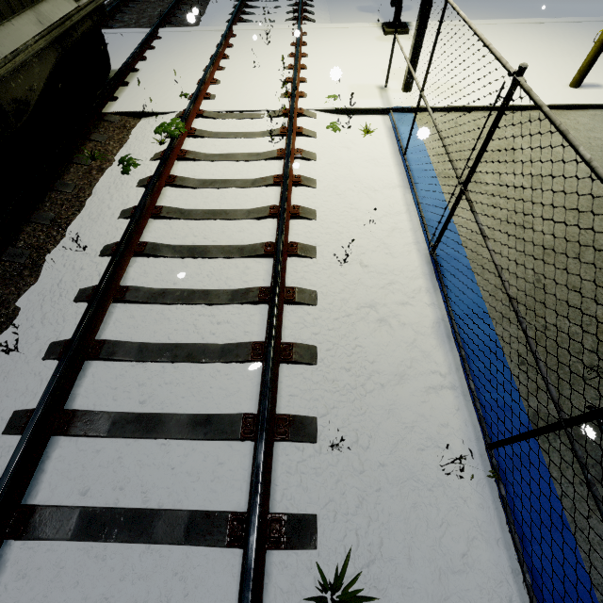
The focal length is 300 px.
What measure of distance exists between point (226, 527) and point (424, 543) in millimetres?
1615

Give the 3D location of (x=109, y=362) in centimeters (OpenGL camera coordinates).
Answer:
(-211, -67, -331)

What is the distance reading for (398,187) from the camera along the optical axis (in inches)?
198

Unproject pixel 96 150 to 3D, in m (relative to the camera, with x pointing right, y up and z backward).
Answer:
(-3.78, 2.79, -5.57)

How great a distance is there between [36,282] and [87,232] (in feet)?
3.18

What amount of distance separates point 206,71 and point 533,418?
891 centimetres

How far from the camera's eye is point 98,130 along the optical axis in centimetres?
613

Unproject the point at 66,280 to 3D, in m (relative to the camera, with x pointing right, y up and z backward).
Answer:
(-3.13, 0.28, -4.01)

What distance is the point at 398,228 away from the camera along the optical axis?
4496mm

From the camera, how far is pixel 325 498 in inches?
102

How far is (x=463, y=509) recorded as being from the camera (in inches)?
102

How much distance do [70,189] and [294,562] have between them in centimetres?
615

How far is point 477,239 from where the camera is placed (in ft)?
14.1

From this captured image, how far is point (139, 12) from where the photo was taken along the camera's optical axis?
10.8 m

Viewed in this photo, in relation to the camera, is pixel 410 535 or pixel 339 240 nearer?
pixel 410 535

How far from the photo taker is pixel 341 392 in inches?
123

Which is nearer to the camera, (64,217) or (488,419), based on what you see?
(488,419)

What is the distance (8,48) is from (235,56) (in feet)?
17.2

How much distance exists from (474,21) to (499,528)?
12.7 meters

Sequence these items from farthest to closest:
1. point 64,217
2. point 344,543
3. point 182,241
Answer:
point 64,217, point 182,241, point 344,543

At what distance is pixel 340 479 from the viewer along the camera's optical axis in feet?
8.81

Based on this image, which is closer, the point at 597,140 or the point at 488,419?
the point at 488,419

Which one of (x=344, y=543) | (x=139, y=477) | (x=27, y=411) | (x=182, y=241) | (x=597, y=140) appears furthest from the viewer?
(x=597, y=140)
